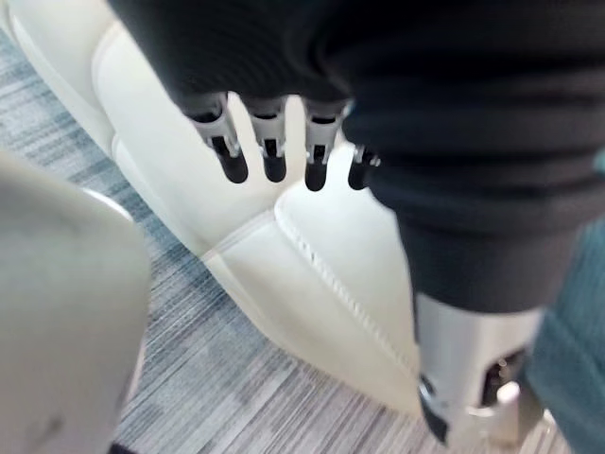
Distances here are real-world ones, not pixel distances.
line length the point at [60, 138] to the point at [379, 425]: 91.1 centimeters
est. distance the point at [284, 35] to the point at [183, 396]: 64.8 centimeters
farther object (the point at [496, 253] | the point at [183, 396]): the point at [183, 396]
